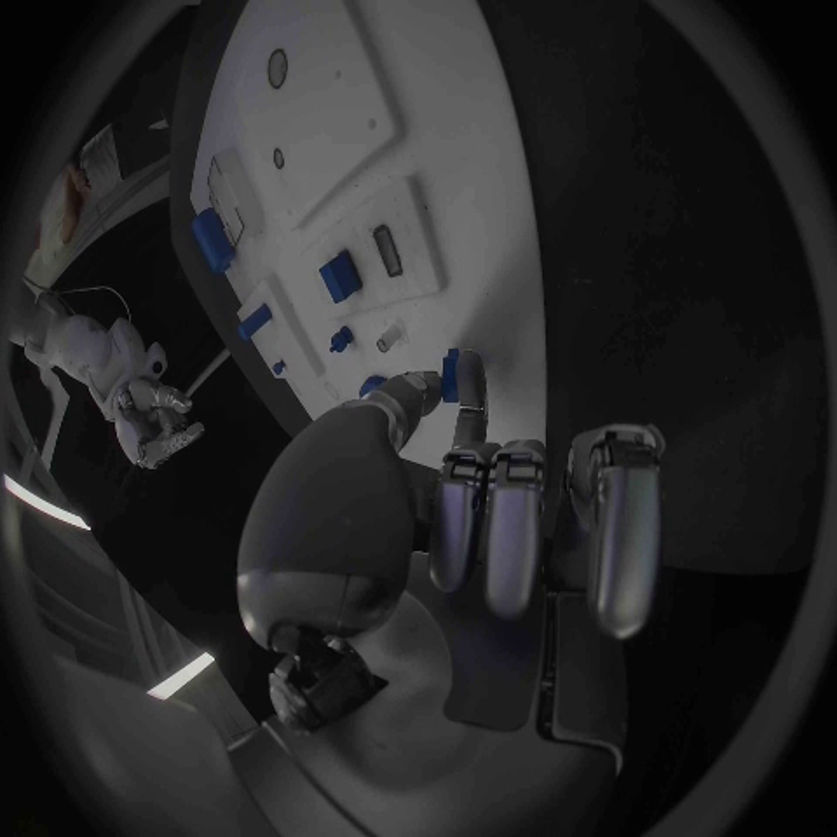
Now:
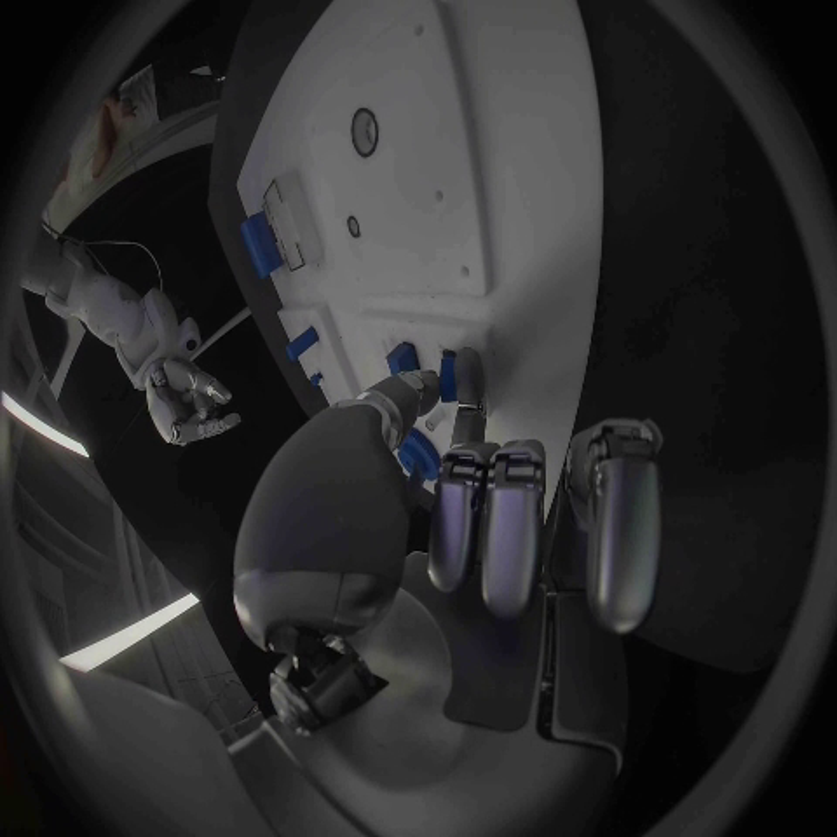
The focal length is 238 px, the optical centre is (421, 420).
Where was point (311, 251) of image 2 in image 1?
[251, 217]
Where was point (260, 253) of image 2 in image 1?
[211, 245]
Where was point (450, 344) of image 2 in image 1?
[378, 217]
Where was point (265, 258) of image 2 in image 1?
[216, 249]
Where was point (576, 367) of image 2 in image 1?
[515, 165]
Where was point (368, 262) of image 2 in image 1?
[295, 185]
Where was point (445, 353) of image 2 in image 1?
[375, 231]
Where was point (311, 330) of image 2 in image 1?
[263, 308]
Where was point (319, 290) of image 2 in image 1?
[266, 260]
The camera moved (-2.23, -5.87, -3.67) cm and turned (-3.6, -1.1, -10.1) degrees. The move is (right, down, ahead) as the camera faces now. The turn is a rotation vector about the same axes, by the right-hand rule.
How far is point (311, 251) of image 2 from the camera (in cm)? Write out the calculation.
Match in image 1: (251, 217)
Lens distortion: too large to triangulate
Depth by eye ≈ 17.3 cm
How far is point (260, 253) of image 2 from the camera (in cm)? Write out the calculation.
Match in image 1: (211, 245)
Lens distortion: too large to triangulate
Depth by eye ≈ 20.6 cm
